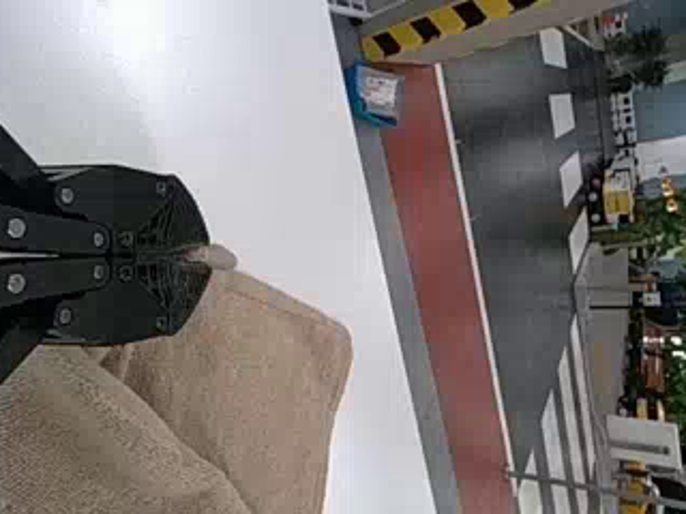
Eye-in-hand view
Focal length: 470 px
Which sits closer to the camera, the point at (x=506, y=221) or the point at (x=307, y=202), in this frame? Comparing the point at (x=506, y=221) with the point at (x=307, y=202), the nearer to the camera is the point at (x=307, y=202).
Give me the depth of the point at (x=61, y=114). The camera is separated from the point at (x=61, y=114) by 0.27 m.
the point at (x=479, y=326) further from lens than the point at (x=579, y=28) Nope.
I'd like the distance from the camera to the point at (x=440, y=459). From the viewpoint of this photo, the point at (x=440, y=459) is 2.43 m away.
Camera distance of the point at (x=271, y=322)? The estimated depth of the point at (x=271, y=322) from the camera is 0.36 m.
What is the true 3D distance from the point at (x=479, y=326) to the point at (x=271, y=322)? The point at (x=271, y=322) lies at a distance from the point at (x=479, y=326) of about 2.90 m.
